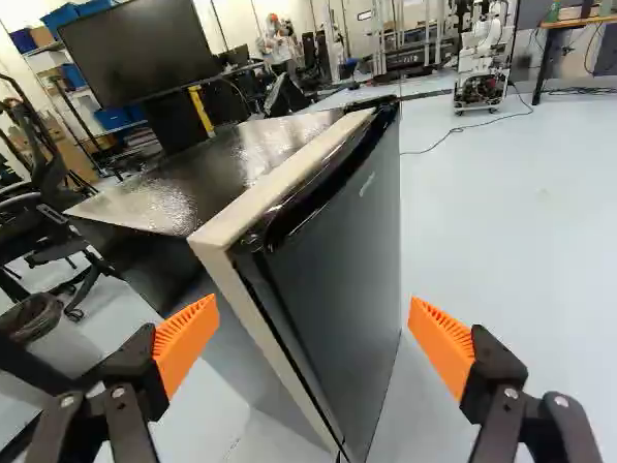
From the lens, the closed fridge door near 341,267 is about 0.329 m away.
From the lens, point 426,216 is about 1.474 m away.
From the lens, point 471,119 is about 2.658 m away.
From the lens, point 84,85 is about 3.261 m away.
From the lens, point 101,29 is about 2.703 m away.
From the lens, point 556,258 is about 1.021 m away.
